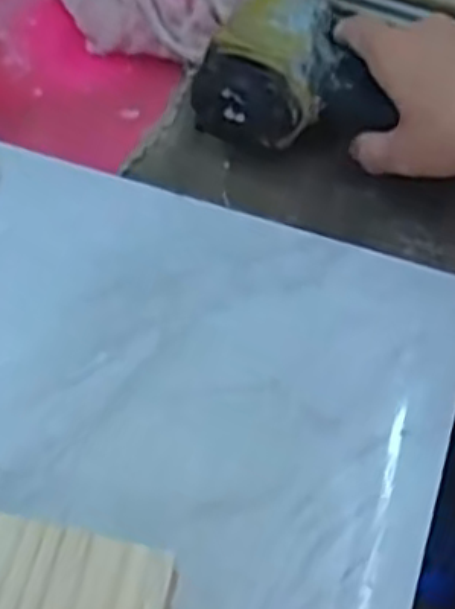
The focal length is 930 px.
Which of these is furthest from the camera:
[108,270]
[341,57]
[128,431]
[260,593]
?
[341,57]

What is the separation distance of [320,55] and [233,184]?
86 millimetres

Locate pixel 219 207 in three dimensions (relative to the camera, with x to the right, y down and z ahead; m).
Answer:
(-0.004, -0.053, 0.510)

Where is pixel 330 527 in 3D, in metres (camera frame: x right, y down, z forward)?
(0.045, 0.097, 0.401)

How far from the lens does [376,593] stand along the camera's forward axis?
385 millimetres

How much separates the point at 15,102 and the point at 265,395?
27.0 cm

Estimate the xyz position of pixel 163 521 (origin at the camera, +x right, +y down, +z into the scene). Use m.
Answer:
(-0.028, 0.094, 0.398)

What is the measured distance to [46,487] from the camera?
40.6 centimetres

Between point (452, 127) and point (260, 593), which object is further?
point (452, 127)

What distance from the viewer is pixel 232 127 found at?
525mm

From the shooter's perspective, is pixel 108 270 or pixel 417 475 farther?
pixel 108 270

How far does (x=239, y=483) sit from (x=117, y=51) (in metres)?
0.310

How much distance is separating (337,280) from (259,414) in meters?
0.093

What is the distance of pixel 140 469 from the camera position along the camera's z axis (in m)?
0.414

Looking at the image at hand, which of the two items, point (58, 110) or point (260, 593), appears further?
point (58, 110)

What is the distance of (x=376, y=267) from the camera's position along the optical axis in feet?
1.611

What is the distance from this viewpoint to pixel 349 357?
0.453 metres

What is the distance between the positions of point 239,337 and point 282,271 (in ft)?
0.164

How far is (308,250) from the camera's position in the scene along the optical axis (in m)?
0.497

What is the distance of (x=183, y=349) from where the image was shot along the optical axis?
1.476ft

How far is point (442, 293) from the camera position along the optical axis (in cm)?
48.0

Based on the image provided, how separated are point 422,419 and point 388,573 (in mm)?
78

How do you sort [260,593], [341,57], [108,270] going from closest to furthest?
[260,593] < [108,270] < [341,57]
